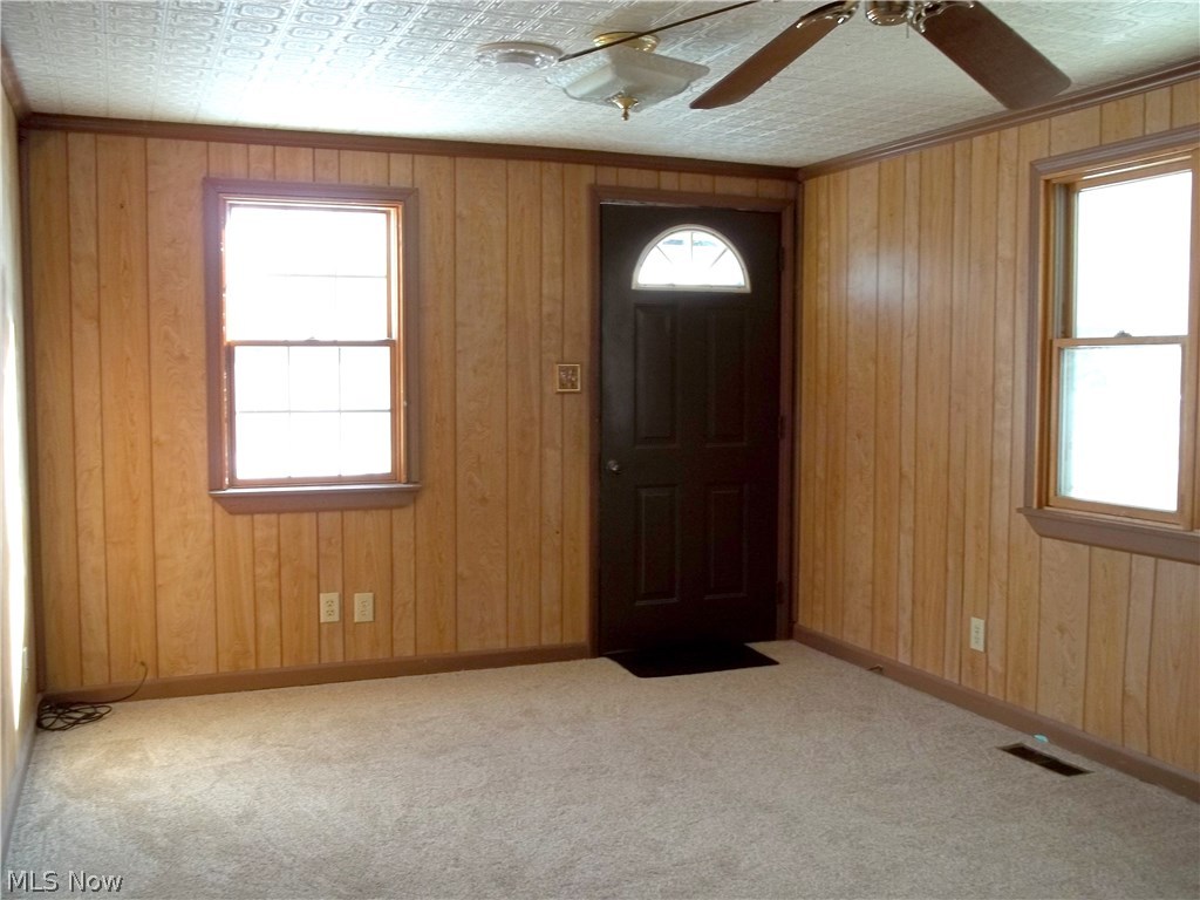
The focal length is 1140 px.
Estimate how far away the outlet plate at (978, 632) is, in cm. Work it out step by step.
Opposite edges: (977, 617), (977, 652)
Real span: about 13.3 cm
Apparent span = 652 - 617 = 35 px
Distance from the camera = focal length * real span / apparent span = 1140 * 13.3 / 35 = 433.2 cm
